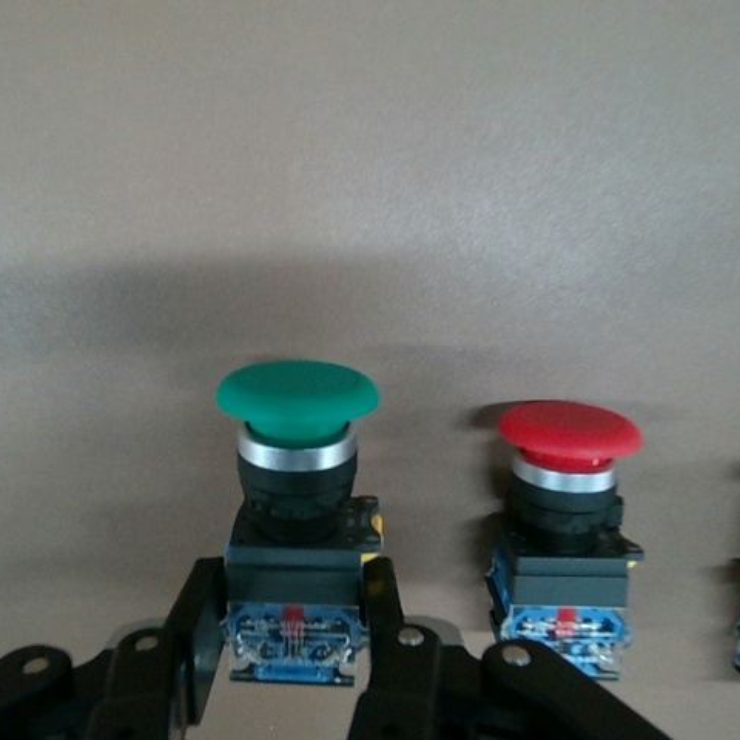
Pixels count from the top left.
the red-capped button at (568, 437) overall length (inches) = 1.5
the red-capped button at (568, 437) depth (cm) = 16.0
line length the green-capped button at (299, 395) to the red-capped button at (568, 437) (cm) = 7.4
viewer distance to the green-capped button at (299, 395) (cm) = 14.5
